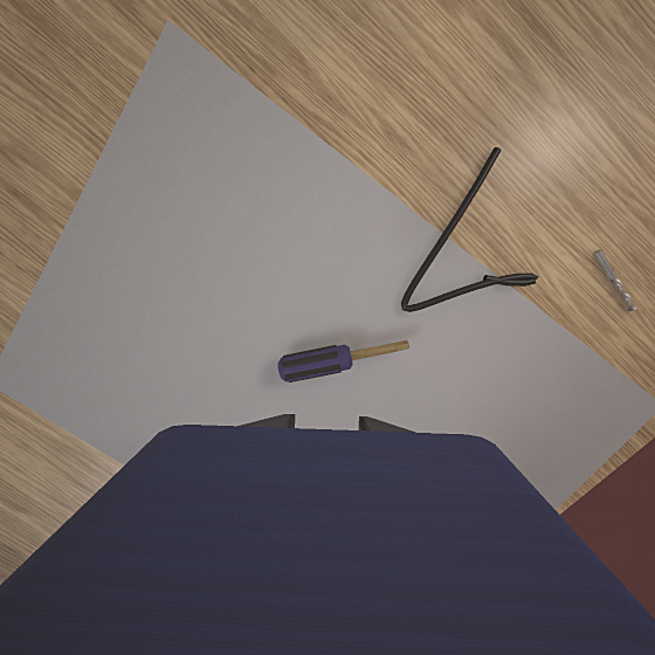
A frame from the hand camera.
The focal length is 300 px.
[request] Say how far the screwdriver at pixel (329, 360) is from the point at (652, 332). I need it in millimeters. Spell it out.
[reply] two hundred sixty-three millimetres
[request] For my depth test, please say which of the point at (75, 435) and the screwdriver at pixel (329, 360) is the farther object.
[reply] the point at (75, 435)
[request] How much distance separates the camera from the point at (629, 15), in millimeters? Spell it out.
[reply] one hundred ninety-eight millimetres
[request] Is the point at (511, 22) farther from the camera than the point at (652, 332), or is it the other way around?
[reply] the point at (652, 332)
